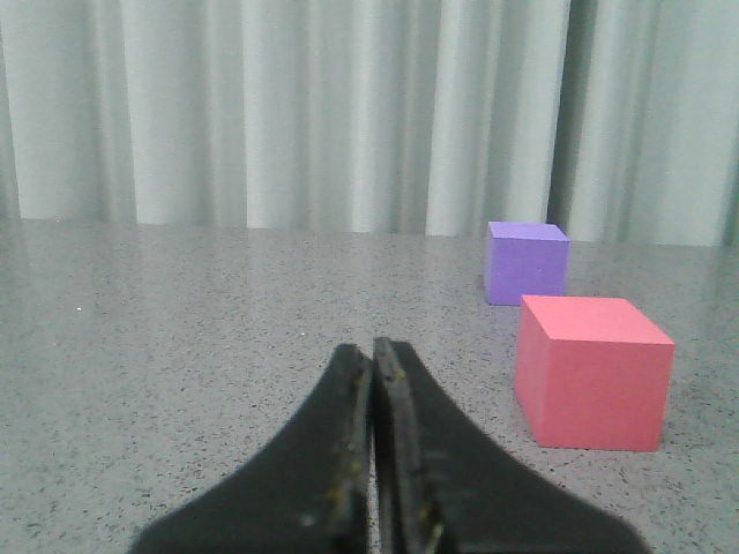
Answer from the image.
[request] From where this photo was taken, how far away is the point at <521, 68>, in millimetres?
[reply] 671
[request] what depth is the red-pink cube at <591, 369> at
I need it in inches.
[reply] 11.0
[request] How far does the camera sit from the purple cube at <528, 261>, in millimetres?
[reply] 470
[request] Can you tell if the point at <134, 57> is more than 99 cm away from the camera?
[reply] no
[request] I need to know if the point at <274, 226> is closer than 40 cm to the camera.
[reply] no
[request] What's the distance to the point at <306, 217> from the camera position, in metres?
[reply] 0.753
